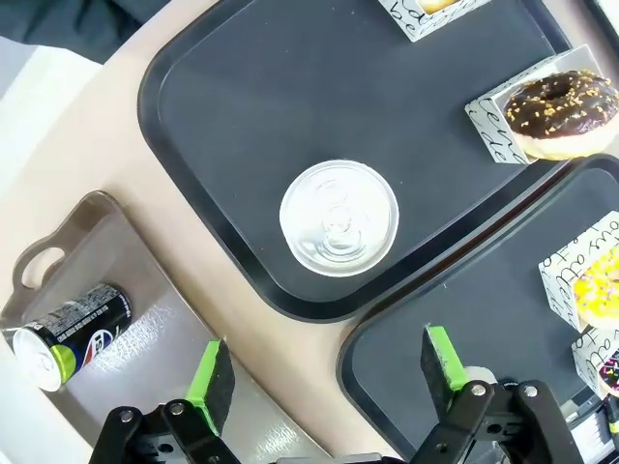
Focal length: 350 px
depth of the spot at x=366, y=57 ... 0.237 m
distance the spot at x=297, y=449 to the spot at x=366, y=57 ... 0.370 m
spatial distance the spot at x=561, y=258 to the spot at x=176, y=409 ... 0.301 m
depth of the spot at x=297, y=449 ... 0.320 m
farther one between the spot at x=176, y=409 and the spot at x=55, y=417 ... The spot at x=55, y=417
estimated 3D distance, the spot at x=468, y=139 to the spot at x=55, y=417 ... 0.603 m
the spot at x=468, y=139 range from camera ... 0.246 m
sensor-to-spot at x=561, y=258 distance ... 0.247 m
